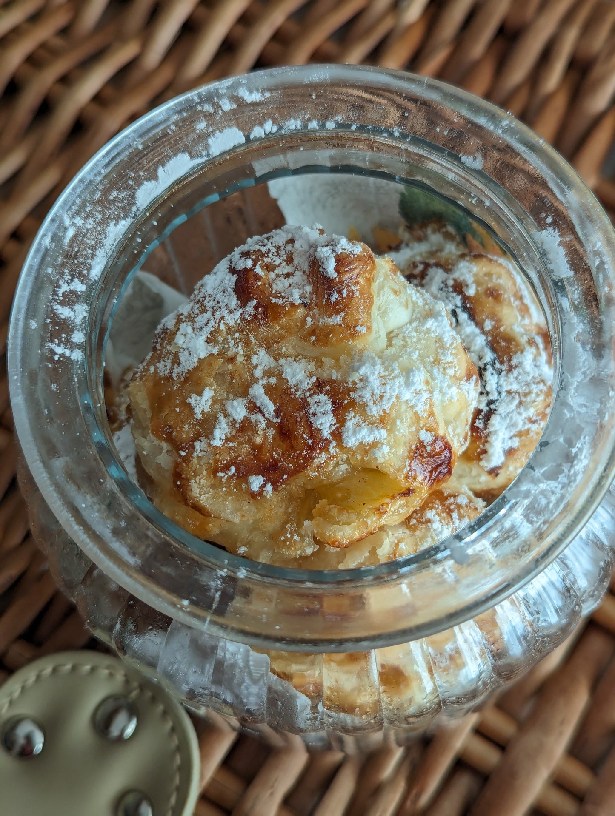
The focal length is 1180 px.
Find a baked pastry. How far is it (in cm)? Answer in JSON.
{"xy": [300, 398], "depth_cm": 20.3}
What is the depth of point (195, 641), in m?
0.220
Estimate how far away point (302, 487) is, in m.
0.206
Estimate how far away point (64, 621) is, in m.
0.265
